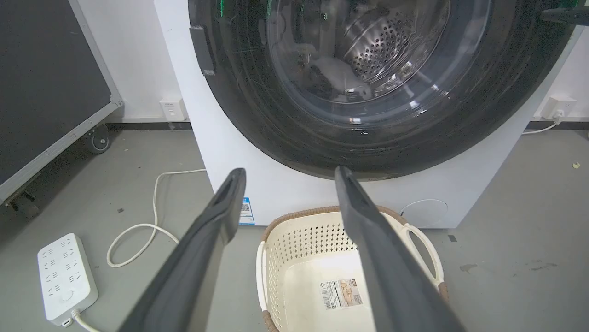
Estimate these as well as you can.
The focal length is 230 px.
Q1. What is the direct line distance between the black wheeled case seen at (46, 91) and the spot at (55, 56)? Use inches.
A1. approximately 5.1 inches

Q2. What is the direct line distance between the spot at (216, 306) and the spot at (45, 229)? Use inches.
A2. approximately 25.1 inches

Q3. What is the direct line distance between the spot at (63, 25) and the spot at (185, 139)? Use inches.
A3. approximately 22.1 inches

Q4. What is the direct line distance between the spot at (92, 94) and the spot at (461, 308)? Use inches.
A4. approximately 52.8 inches

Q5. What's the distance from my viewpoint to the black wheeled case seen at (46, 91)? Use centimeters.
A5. approximately 67.9 centimeters

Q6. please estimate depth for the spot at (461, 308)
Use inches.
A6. approximately 17.9 inches

